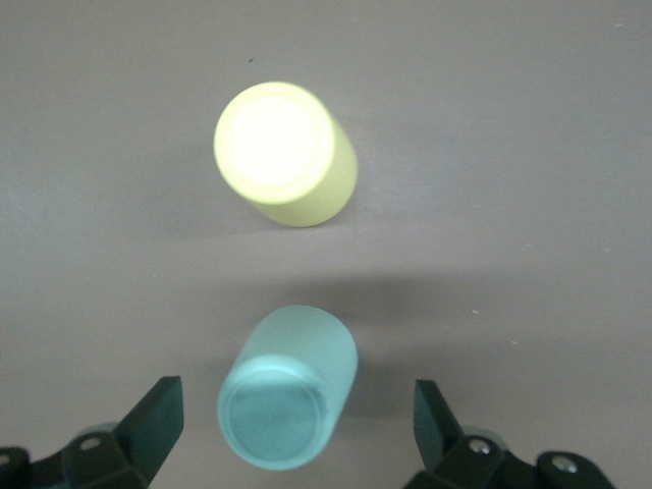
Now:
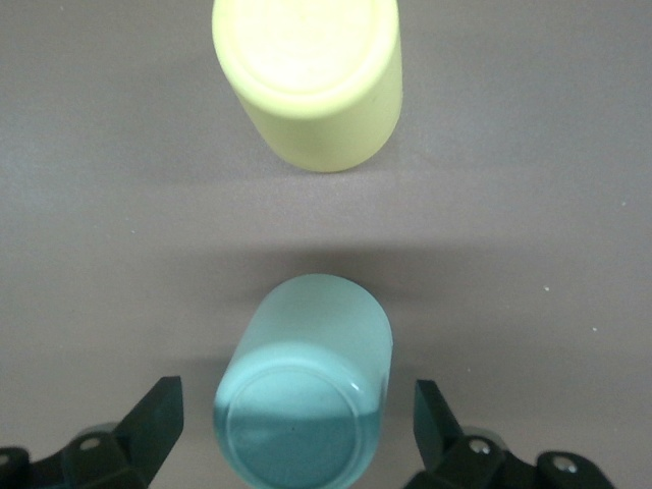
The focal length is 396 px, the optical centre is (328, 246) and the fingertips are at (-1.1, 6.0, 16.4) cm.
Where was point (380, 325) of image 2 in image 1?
[344, 341]
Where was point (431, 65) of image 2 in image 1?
[377, 145]
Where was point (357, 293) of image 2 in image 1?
[326, 318]
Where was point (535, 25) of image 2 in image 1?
[451, 115]
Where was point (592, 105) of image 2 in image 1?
[498, 172]
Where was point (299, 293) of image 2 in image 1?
[281, 320]
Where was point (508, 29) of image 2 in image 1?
[432, 118]
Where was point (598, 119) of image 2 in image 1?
[504, 183]
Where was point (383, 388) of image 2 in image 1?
[346, 389]
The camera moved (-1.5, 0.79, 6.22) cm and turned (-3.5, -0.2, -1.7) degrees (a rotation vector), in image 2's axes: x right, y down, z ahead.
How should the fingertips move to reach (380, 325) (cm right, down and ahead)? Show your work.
Match in image 1: (344, 341)
Lens distortion: small
With the camera's turn undone = (344, 341) rotated by (3.5, 0.2, 1.7) degrees = (343, 316)
Shift in x = 343 - 380 = -37 px
Pixels from centre = 343 - 328 = 15 px
Depth = (focal length · move right - pixels from centre · move ahead) / shift = (396 · (-1.5) - 15 · 6.22) / (-37) = (-594 - 93.3) / (-37) = -687.3 / (-37) = 18.6 cm
Right of the camera = (x - centre x) · depth / focal length = (380 - 328) · 18.6 / 396 = 2.4 cm
Down from the camera = (y - centre y) · depth / focal length = (325 - 246) · 18.6 / 396 = 3.7 cm
Offset = (right, down, depth) - fingertips = (2.4, 3.7, 18.6) - (-1.1, 6.0, 16.4) = (3.5, -2.3, 2.2) cm
Between the fingers? no
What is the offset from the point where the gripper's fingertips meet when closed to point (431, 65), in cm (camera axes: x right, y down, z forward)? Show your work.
Match in image 1: (377, 145)
Lens distortion: small
With the camera's turn undone = (377, 145) rotated by (3.5, 0.2, 1.7) degrees = (383, 120)
Shift in y = 120 - 65 = 55 px
Pixels from centre = 120 - 246 = -126 px
Depth = (focal length · move down - pixels from centre · move ahead) / shift = (396 · 0.79 - (-126) · 6.22) / 55 = (312.84 - (-783.72)) / 55 = 1096.56 / 55 = 19.9 cm
Right of the camera = (x - centre x) · depth / focal length = (431 - 328) · 19.9 / 396 = 5.2 cm
Down from the camera = (y - centre y) · depth / focal length = (65 - 246) · 19.9 / 396 = -9.1 cm
Offset = (right, down, depth) - fingertips = (5.2, -9.1, 19.9) - (-1.1, 6.0, 16.4) = (6.3, -15.1, 3.5) cm
Between the fingers? no
